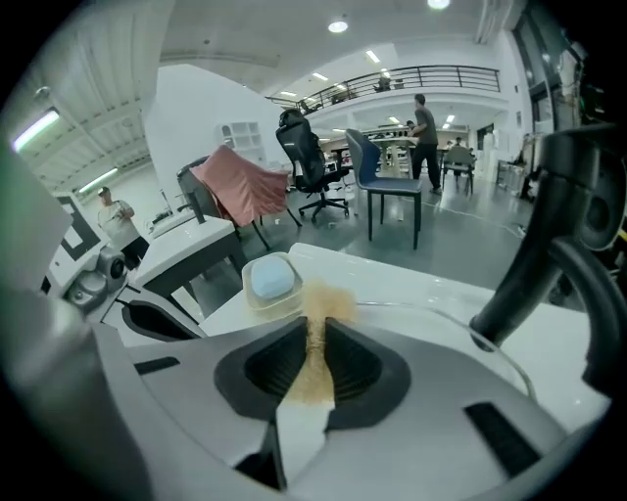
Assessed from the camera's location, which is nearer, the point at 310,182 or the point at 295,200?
the point at 310,182

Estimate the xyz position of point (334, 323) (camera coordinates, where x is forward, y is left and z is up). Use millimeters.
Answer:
(95, -13, -52)

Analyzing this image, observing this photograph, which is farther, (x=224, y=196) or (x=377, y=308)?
(x=224, y=196)

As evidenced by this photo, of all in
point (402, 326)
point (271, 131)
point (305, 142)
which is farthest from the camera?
point (271, 131)

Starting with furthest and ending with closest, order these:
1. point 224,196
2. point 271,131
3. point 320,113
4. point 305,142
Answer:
point 320,113 → point 271,131 → point 305,142 → point 224,196

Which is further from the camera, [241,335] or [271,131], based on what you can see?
[271,131]

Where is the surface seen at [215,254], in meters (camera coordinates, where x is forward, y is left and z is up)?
(0.494, 0.379, -0.025)

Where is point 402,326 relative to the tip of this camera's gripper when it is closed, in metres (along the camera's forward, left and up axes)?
(0.021, -0.095, -0.027)

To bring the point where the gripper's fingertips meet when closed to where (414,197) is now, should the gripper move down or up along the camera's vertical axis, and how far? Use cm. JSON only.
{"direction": "up", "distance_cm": 36.2}

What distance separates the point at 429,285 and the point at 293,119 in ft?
4.925

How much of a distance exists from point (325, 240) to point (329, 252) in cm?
100.9

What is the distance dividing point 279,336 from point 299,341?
2.6 centimetres

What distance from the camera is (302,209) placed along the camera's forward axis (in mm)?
1823

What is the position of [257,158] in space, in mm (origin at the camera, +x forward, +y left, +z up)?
(2917, 1325, 2048)

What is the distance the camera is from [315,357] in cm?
10.1

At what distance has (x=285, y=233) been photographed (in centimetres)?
151.6

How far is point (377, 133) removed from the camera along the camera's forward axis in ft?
12.682

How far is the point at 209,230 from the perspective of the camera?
0.517 m

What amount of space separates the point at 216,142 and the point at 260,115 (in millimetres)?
1297

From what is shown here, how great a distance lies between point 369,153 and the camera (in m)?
0.916

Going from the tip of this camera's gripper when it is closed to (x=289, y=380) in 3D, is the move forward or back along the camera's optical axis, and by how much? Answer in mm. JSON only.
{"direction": "back", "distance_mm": 25}

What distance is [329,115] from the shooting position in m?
4.079

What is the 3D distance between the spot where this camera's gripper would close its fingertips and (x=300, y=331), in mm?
13

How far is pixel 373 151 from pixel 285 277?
117.6cm

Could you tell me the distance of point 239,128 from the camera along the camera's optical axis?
2.352 meters

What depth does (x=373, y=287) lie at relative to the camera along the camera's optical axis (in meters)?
0.170

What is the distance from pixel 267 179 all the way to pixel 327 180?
62.4cm
